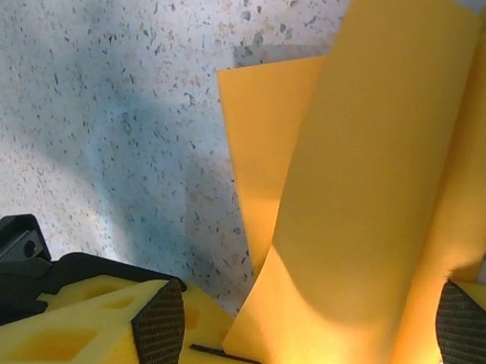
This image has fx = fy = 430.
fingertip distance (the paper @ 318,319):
0.5 cm
